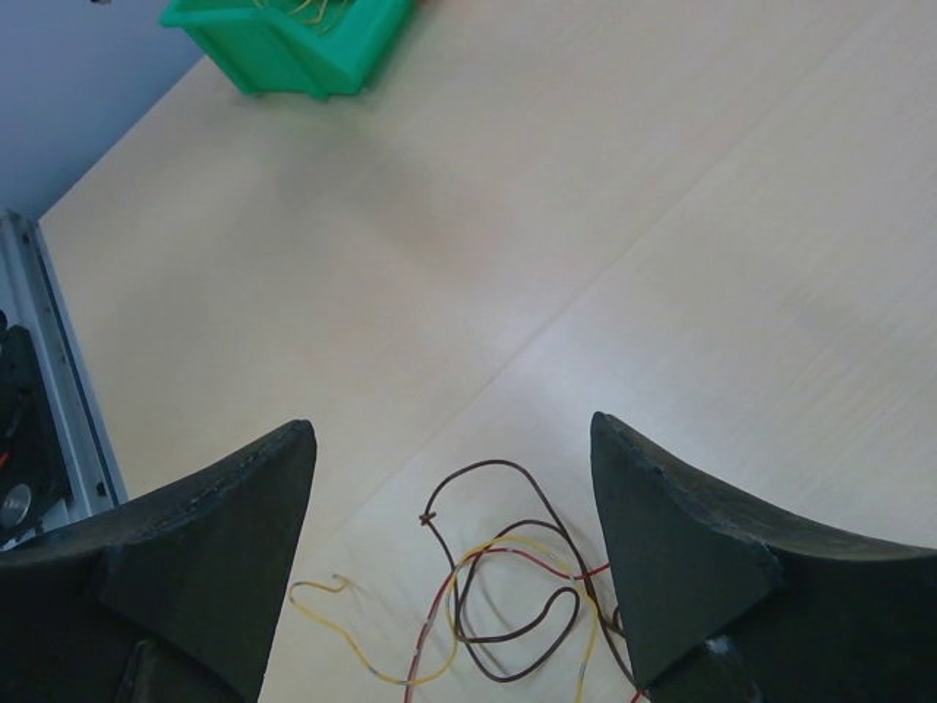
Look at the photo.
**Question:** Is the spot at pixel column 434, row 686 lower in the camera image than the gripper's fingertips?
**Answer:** yes

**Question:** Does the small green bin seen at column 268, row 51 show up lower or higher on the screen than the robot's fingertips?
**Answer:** higher

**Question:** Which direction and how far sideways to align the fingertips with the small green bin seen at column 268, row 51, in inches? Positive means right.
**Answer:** -5.6

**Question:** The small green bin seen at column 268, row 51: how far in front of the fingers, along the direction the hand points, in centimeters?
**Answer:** 35.9

